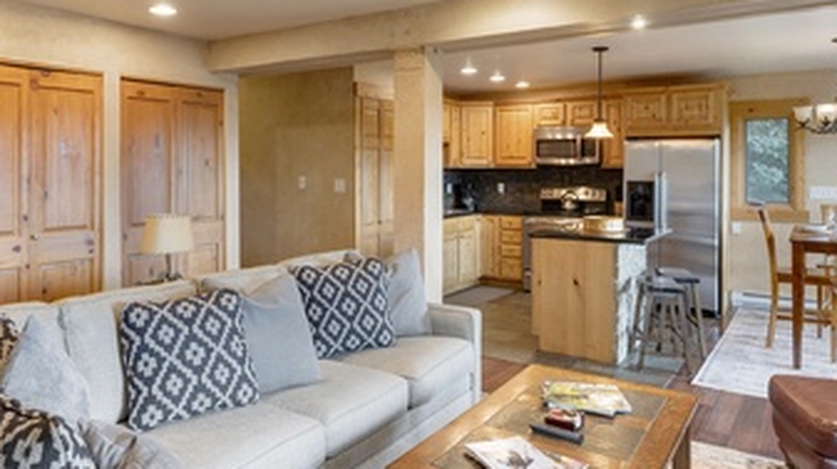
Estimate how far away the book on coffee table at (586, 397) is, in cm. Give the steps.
Opposite edges: (541, 395), (630, 402)
True span ≈ 33.4 cm
Span in pixels = √((630 − 541)² + (402 − 395)²) = 89 px
Focal length ≈ 620 px
Depth = focal length × true span / span in pixels = 620 × 33.4 / 89 = 232.7 cm
